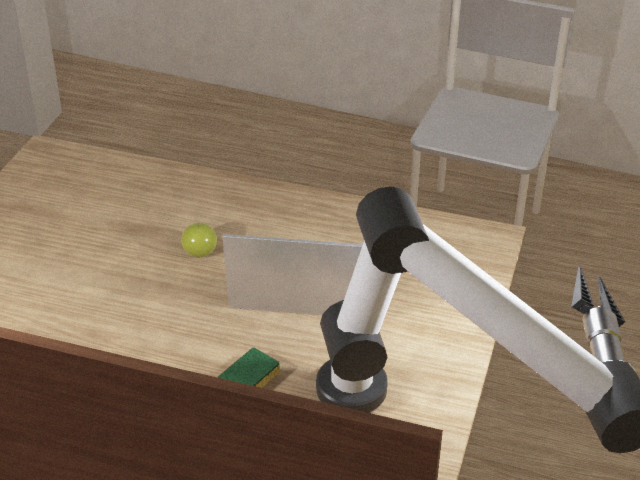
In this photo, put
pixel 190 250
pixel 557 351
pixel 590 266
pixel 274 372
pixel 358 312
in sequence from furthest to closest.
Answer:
pixel 590 266 > pixel 190 250 > pixel 274 372 > pixel 358 312 > pixel 557 351

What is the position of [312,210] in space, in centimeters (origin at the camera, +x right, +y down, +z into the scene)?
(-1.8, -7.2, 272.3)

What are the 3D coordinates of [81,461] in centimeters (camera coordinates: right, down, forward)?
(-37.8, 35.1, 177.5)

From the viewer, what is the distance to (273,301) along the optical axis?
2.414m

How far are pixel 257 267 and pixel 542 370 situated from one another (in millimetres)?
681

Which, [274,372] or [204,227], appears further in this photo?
[204,227]

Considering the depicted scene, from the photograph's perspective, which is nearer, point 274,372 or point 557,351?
point 557,351

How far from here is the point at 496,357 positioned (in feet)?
12.026

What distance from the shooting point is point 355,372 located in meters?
2.141

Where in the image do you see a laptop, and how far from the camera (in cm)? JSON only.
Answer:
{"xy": [287, 273], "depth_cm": 234.9}

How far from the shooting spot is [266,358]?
7.496 ft

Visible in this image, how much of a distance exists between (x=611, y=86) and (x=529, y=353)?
2.597 m

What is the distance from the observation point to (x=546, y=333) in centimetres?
192.8

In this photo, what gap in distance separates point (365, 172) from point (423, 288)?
2016 millimetres

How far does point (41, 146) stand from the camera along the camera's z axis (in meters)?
2.934

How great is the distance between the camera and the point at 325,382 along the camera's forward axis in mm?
2224

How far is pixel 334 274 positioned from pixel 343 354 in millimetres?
272

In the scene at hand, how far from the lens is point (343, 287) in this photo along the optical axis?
92.91 inches
